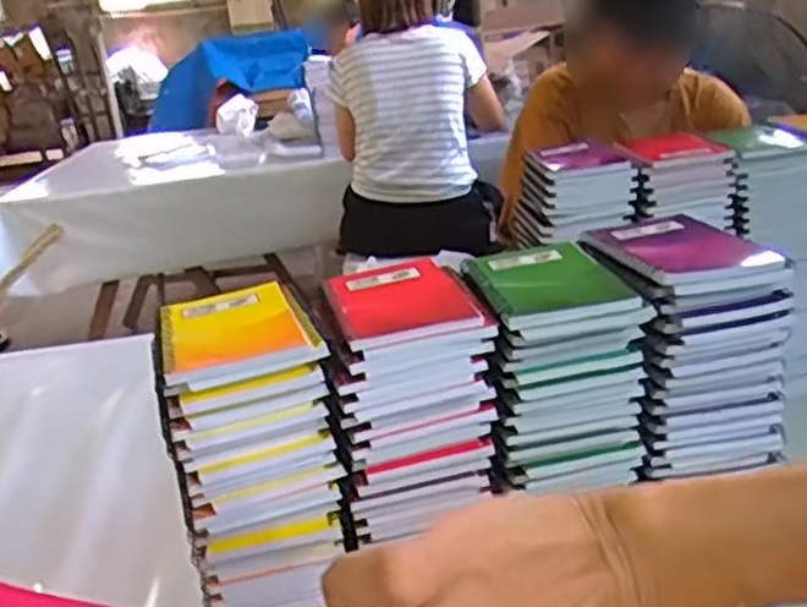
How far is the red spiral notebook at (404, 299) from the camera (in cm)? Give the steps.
Endpoints: (333, 316), (467, 288)
Real span: about 8.8 cm
Span in pixels = sqrt((467 - 333)^2 + (316 - 288)^2) = 137 px
Focal length: about 850 px
Depth = focal length * real span / span in pixels = 850 * 8.8 / 137 = 54.6 cm
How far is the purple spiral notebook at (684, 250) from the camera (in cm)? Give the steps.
Endpoints: (580, 239), (788, 275)
Real span: about 14.4 cm
Span in pixels = sqrt((788 - 580)^2 + (275 - 239)^2) = 211 px
Depth = focal length * real span / span in pixels = 850 * 14.4 / 211 = 58.0 cm
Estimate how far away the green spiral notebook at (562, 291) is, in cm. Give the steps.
Endpoints: (462, 265), (642, 303)
Real span: about 12.0 cm
Span in pixels = sqrt((642 - 462)^2 + (303 - 265)^2) = 184 px
Depth = focal length * real span / span in pixels = 850 * 12.0 / 184 = 55.4 cm
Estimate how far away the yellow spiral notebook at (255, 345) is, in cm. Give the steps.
Endpoints: (163, 379), (324, 341)
Real span: about 10.4 cm
Span in pixels = sqrt((324 - 163)^2 + (379 - 341)^2) = 165 px
Depth = focal length * real span / span in pixels = 850 * 10.4 / 165 = 53.6 cm
